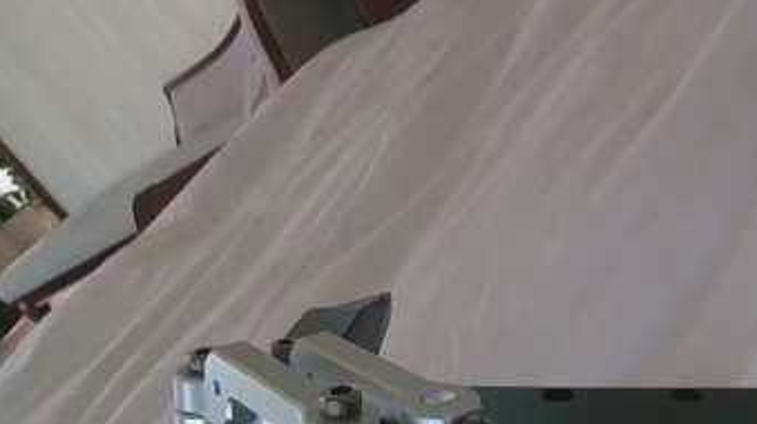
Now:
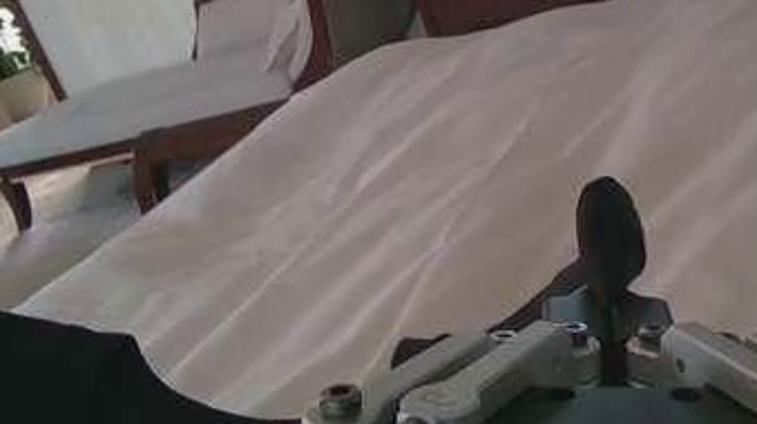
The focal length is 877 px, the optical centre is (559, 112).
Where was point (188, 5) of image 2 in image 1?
[160, 95]
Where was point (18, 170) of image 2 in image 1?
[41, 292]
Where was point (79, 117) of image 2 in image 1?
[83, 224]
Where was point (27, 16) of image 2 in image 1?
[12, 152]
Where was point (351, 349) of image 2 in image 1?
[318, 230]
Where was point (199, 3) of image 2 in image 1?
[169, 89]
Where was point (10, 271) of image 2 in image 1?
hidden
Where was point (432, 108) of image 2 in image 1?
[373, 69]
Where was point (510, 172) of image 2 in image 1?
[437, 80]
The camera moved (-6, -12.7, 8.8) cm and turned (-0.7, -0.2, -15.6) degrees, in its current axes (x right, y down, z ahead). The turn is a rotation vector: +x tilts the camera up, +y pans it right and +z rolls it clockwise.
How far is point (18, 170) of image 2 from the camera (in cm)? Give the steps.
In image 1: (41, 292)
Lens distortion: small
With the camera's turn undone = (41, 292) rotated by (0.7, 0.2, 15.6) degrees = (18, 136)
Disparity in y = 136 − 170 = -34 px
Pixels from centre = 136 − 112 = 24 px
Depth = (focal length × move down − pixels from centre × move ahead) / disparity = (877 × (-12.7) − 24 × 8.8) / (-34) = (-11137.9 − 211.2) / (-34) = -11349.1 / (-34) = 333.8 cm
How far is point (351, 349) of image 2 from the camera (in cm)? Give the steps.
In image 1: (318, 230)
Lens distortion: small
With the camera's turn undone = (318, 230) rotated by (0.7, 0.2, 15.6) degrees = (300, 151)
Disparity in y = 151 − 349 = -198 px
Pixels from centre = 151 − 112 = 39 px
Depth = (focal length × move down − pixels from centre × move ahead) / disparity = (877 × (-12.7) − 39 × 8.8) / (-198) = (-11137.9 − 343.2) / (-198) = -11481.1 / (-198) = 58.0 cm
